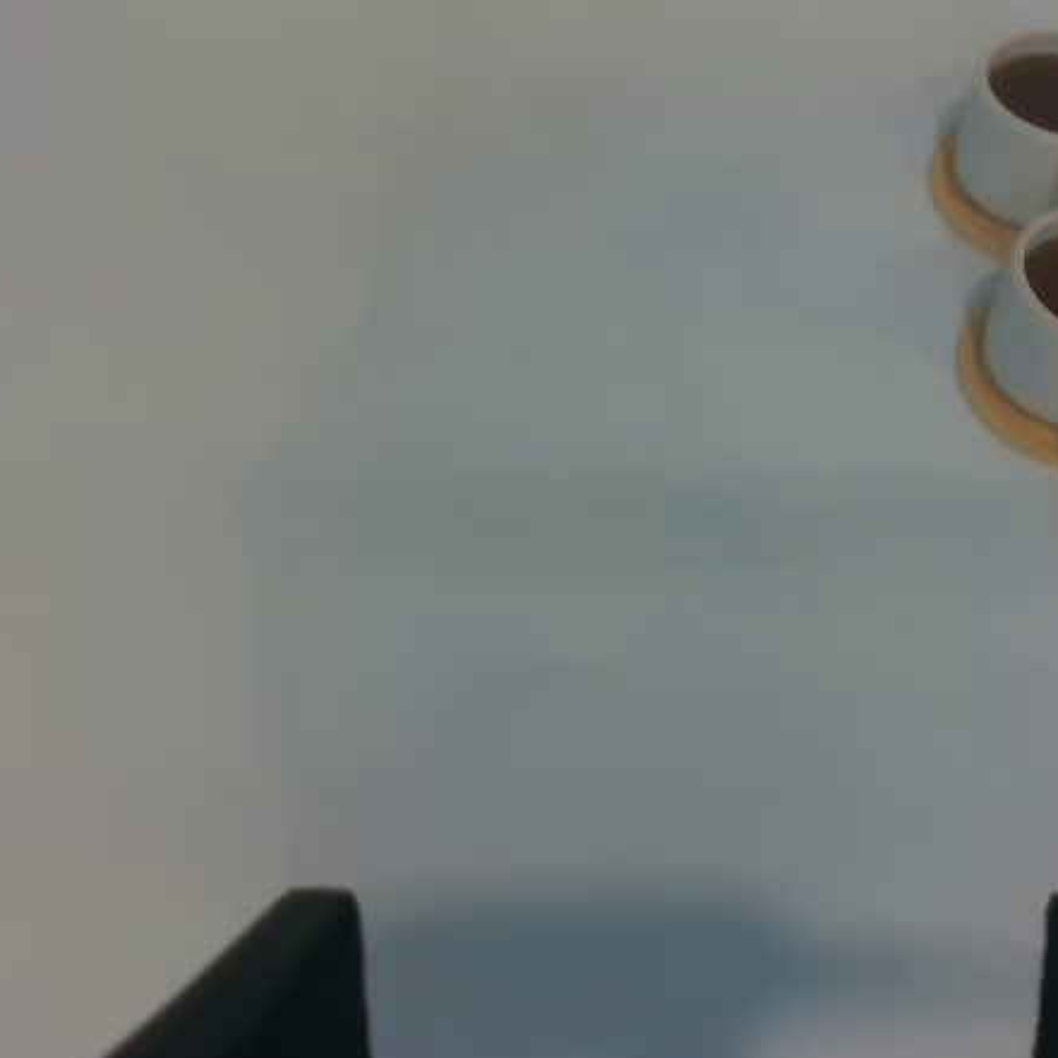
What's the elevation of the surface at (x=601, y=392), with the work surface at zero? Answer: 0.0 cm.
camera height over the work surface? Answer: 32.7 cm.
